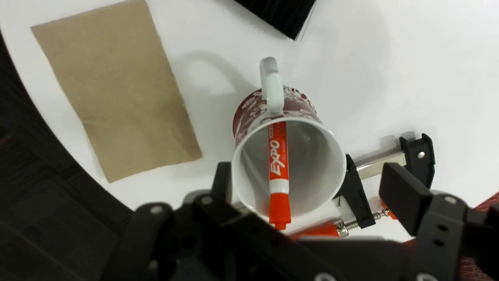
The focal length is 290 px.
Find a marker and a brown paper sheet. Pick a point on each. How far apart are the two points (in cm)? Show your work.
Marker: at (279, 214), depth ≈ 22.7 cm
Brown paper sheet: at (101, 44), depth ≈ 26.2 cm
Gap across the image ≈ 21.6 cm
Depth gap = 26.2 - 22.7 = 3.5 cm
Straight-line distance = √(gap across the image² + depth gap²) = √(21.6² + 3.5²) = 21.9 cm
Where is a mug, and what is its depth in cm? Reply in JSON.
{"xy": [276, 104], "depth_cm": 20.8}
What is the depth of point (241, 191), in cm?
23.5
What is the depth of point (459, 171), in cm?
34.5
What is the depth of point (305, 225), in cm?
36.9
